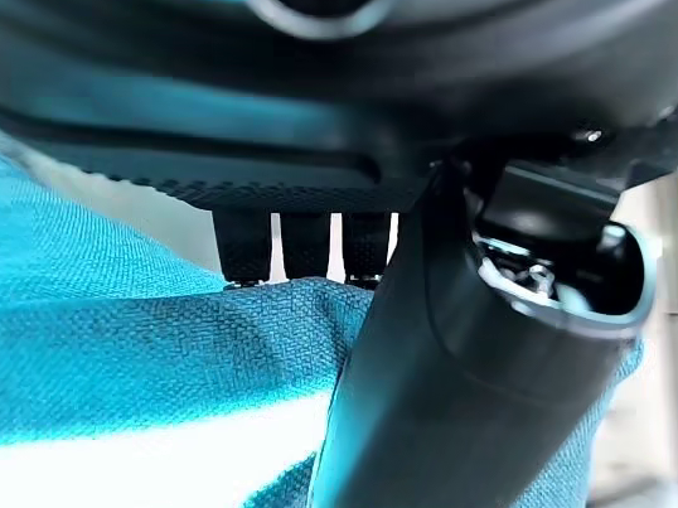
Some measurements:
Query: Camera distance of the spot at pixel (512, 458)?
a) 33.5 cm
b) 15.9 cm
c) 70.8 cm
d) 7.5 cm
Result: d) 7.5 cm
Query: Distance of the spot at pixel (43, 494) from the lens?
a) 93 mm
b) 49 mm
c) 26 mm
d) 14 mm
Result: a) 93 mm
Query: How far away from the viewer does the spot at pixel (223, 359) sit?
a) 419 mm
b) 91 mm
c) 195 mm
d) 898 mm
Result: b) 91 mm
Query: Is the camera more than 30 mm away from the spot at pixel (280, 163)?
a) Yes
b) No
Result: a) Yes
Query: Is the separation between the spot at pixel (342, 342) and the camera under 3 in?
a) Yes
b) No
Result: b) No
